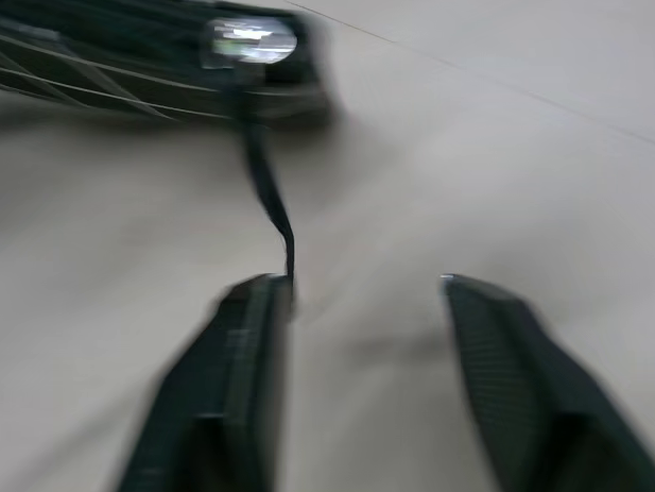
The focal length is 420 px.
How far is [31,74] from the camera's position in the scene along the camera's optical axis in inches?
6.72

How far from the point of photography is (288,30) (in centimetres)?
15.7

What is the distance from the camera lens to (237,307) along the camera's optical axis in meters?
0.074

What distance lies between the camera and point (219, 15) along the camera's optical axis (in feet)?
0.507

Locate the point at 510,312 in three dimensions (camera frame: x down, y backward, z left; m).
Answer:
(0.012, -0.076, -0.033)

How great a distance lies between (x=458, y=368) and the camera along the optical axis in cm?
9.9

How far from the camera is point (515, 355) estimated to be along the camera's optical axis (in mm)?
69

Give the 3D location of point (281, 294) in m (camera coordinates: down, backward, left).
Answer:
(0.010, -0.085, 0.009)

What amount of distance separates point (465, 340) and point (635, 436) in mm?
34

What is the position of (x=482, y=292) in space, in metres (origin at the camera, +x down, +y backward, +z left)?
(0.009, -0.085, -0.031)

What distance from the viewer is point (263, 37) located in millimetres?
154

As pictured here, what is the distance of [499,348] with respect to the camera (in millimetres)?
73

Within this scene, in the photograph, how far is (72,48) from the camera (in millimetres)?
154
